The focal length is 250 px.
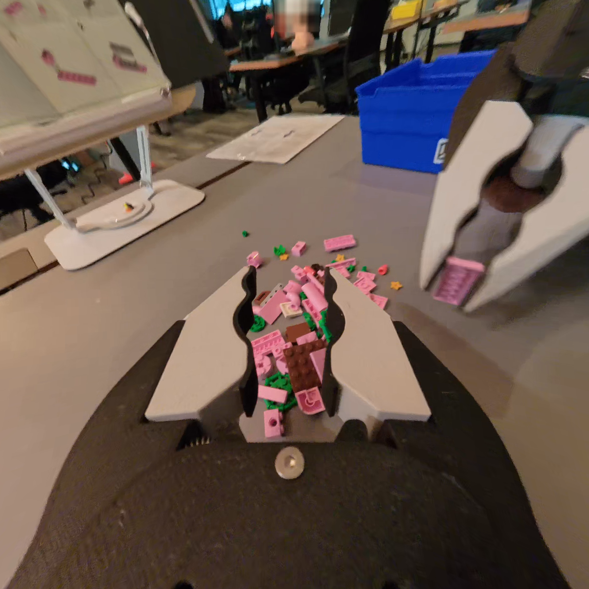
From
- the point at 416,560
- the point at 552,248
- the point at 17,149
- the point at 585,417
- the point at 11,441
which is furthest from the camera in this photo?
the point at 17,149

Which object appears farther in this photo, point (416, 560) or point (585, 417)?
point (585, 417)

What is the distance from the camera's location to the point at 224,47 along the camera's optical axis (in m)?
2.995

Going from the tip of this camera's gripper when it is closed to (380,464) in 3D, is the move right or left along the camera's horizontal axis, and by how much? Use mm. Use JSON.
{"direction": "right", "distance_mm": 17}

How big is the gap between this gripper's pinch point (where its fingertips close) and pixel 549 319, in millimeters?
200

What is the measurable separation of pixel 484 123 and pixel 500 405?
6.46 inches

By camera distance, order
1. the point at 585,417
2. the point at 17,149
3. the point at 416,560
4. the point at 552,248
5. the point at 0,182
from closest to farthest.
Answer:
the point at 416,560 < the point at 552,248 < the point at 585,417 < the point at 17,149 < the point at 0,182

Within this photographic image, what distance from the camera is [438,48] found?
4616 millimetres

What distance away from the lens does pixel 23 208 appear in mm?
1514

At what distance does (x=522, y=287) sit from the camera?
0.210 meters

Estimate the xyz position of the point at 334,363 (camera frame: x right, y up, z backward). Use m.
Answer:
(0.012, -0.021, -0.076)

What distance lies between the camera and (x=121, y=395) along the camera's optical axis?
67 mm

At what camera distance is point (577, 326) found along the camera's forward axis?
0.595 ft

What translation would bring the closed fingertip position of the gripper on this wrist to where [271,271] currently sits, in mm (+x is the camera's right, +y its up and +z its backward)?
(-25, 11, -118)

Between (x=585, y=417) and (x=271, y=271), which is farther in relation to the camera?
(x=271, y=271)

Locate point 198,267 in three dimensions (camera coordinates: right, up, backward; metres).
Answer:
(-0.114, 0.032, -0.293)

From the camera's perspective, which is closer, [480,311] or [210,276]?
[480,311]

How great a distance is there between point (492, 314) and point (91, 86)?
1.487 ft

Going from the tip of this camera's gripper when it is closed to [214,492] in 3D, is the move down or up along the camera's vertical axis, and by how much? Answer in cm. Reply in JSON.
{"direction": "down", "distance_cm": 5.1}

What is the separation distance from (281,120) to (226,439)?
31.07 inches

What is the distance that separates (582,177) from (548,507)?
0.158m

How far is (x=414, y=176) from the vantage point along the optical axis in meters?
0.363

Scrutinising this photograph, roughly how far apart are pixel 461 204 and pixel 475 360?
0.113 m

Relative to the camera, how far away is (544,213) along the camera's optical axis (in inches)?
4.37

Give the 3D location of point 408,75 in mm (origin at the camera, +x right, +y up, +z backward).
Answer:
(195, 374, -422)

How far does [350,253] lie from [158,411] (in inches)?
9.46

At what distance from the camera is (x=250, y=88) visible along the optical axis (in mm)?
2511
